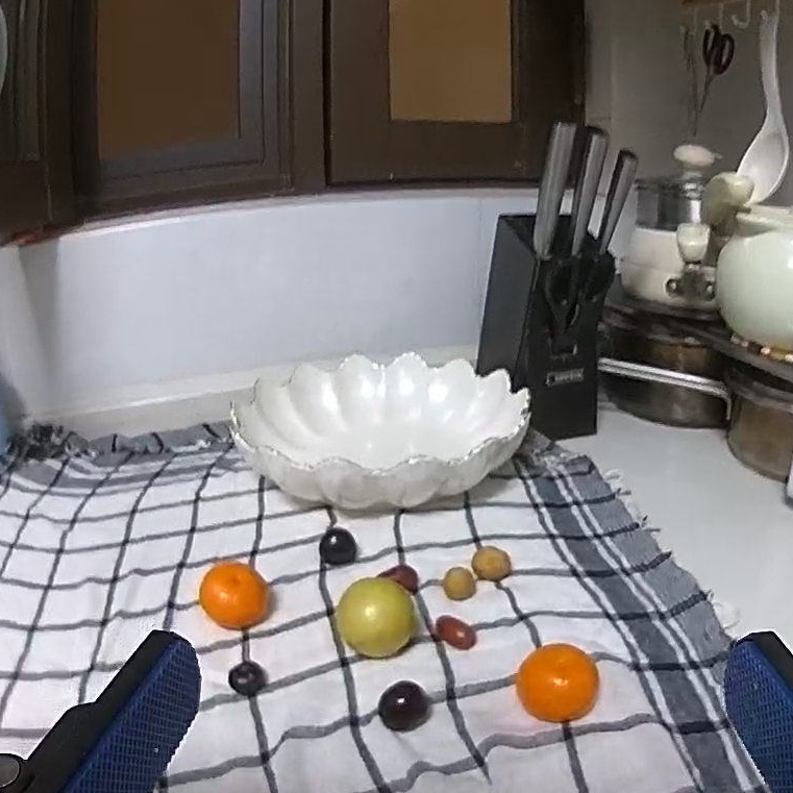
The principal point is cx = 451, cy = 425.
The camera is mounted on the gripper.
Prompt: Please provide the camera-relative position of the green apple as an (x, y, z) triple in centimetres, using the convention x forward, y left, z up.
Response: (36.3, 5.1, -9.8)

